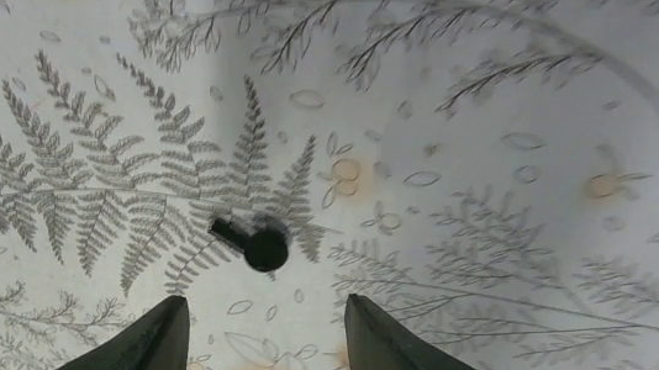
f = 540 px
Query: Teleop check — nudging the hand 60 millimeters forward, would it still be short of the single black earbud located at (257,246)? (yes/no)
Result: no
